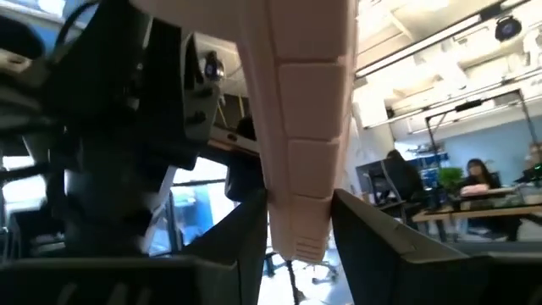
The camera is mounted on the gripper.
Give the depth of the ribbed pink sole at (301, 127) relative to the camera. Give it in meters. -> about 0.084 meters
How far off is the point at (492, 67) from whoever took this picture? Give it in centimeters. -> about 399.1 centimeters
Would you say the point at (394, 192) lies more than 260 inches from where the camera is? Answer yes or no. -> no
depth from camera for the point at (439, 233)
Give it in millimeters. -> about 2844 millimeters
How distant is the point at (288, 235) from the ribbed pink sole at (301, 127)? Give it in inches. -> about 2.2 inches
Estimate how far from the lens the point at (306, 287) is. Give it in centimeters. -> about 342.6 centimeters
